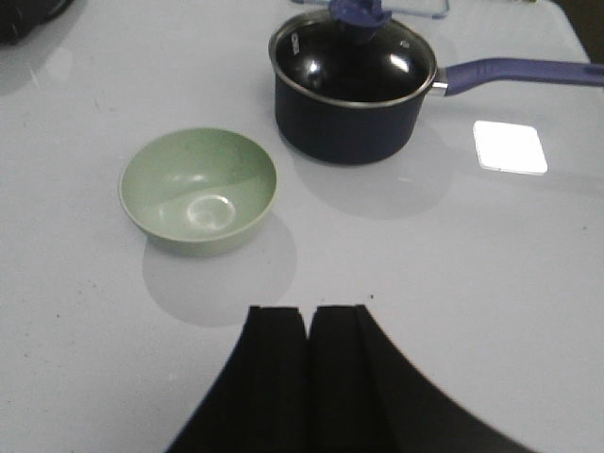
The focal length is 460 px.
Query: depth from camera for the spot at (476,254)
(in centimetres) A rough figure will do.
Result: ~44cm
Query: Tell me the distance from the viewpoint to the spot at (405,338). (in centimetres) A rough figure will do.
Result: ~39cm
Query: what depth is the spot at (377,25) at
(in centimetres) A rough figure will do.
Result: ~44cm
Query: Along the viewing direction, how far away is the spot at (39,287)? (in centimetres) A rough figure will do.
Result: ~39cm
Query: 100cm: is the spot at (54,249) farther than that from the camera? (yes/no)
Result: no
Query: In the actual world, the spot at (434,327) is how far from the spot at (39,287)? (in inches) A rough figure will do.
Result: ~13in
